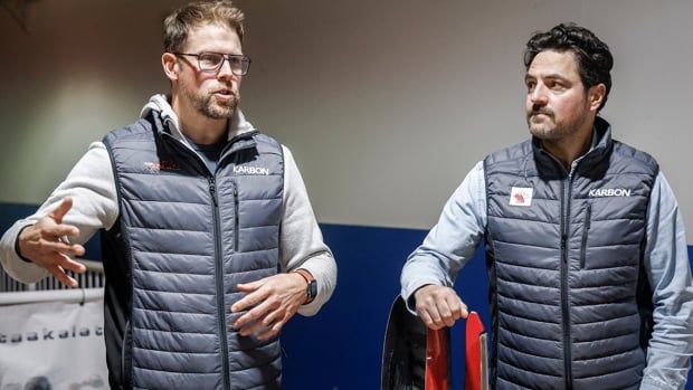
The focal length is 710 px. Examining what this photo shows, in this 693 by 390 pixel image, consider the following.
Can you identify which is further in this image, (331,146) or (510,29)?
(331,146)

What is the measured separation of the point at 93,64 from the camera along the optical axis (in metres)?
5.01

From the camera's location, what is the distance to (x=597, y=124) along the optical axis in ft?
6.62

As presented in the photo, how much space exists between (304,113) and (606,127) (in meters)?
1.87

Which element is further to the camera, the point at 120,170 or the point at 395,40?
the point at 395,40

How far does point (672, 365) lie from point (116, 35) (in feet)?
13.3

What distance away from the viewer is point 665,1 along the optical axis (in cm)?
241

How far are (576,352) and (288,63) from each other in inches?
89.3

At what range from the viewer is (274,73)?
12.1ft

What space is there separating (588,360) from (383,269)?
1.47 metres

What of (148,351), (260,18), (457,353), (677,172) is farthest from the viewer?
(260,18)

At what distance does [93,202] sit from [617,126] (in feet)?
5.94

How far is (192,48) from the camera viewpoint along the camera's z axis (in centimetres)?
190

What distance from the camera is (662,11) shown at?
95.3 inches

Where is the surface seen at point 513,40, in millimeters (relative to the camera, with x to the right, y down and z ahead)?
(656, -606, 2768)

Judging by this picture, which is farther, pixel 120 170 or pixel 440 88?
pixel 440 88

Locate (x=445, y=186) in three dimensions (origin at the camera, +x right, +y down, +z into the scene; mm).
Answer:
(425, -38, 3031)

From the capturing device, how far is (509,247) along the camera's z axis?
75.9 inches

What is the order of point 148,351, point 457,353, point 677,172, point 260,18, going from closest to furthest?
point 148,351 < point 677,172 < point 457,353 < point 260,18

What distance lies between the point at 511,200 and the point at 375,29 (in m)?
1.56

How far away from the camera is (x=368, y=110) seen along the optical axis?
10.8 ft

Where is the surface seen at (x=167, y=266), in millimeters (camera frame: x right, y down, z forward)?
(-459, 183, 1805)

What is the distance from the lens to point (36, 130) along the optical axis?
5.62m
